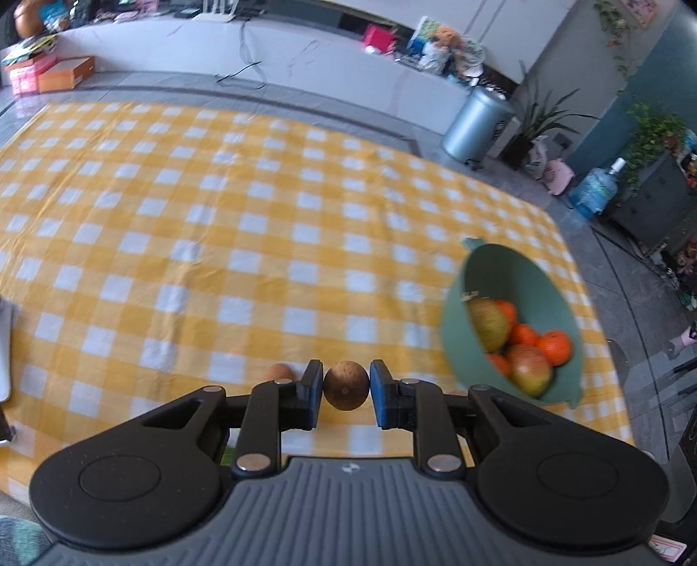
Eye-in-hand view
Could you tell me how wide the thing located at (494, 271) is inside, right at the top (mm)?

193

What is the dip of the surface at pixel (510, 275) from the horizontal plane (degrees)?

72

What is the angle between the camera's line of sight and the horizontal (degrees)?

51

